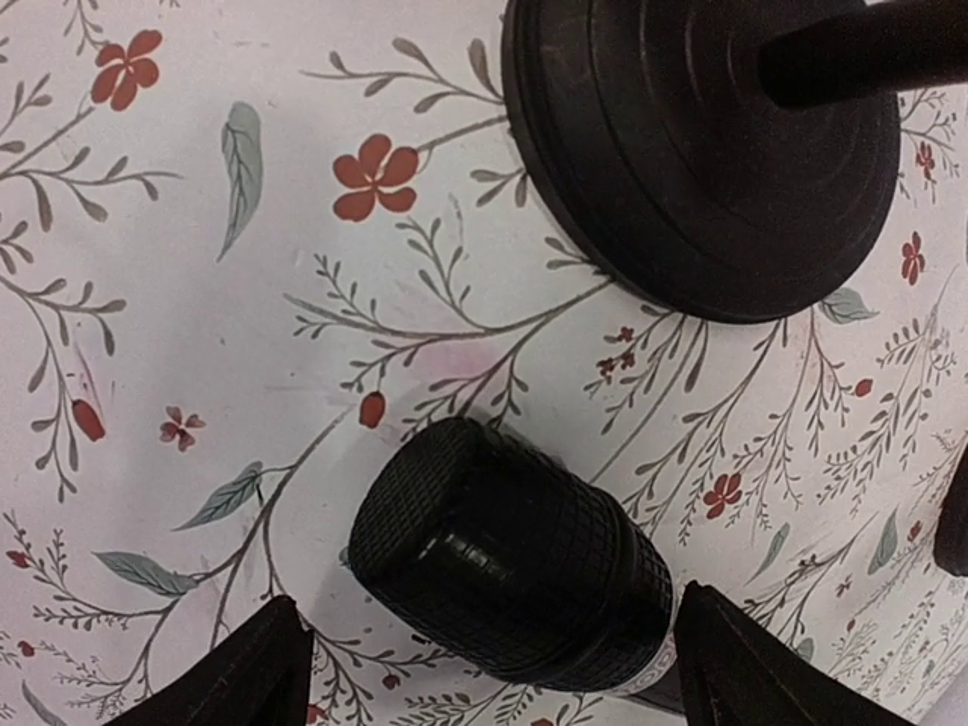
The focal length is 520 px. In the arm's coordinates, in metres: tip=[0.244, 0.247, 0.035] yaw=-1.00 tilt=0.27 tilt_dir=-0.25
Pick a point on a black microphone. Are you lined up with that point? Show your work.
Black microphone: pixel (507, 552)
Where the gripper would land: (492, 623)
Error right in the picture ≈ 0.000 m
Error up in the picture ≈ 0.025 m
Picture right, in the arm's axes = (cos(yaw), sin(yaw)) = (cos(-1.00), sin(-1.00)) = (0.540, -0.841)
Picture up, in the arm's axes = (-sin(yaw), cos(yaw)) = (0.841, 0.540)
Move = error right × picture right + error up × picture up = 0.000 × (0.540, -0.841) + 0.025 × (0.841, 0.540) = (0.021, 0.014) m
New position = tip + move = (0.244, 0.247) + (0.021, 0.014) = (0.265, 0.261) m
Distance to move = √(0.021² + 0.014²) = 0.025 m
Lined up (within 0.02 m)? 0.025 ≥ 0.02, so no
